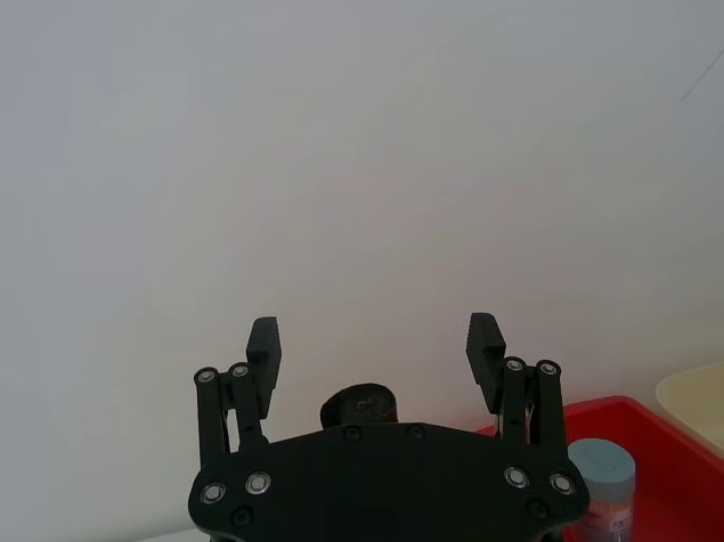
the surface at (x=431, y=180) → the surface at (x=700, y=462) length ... 13 in.
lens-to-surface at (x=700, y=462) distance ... 14 in.
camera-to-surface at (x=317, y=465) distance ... 4 in.
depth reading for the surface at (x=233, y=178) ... 14 in.
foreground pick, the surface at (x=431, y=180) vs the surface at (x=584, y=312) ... The surface at (x=431, y=180).
